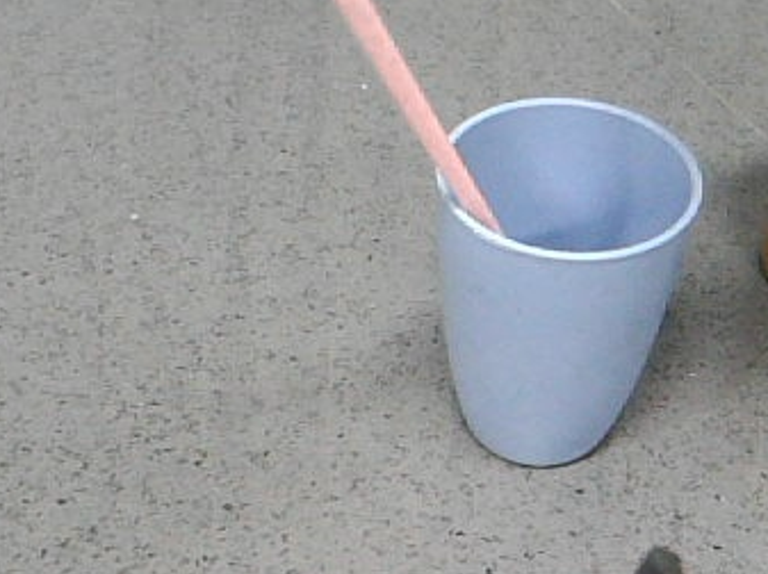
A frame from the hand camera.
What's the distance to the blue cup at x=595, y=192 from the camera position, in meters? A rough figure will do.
0.37
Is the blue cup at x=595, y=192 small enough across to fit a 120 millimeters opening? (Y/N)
Y
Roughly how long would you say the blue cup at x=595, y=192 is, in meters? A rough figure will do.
0.12
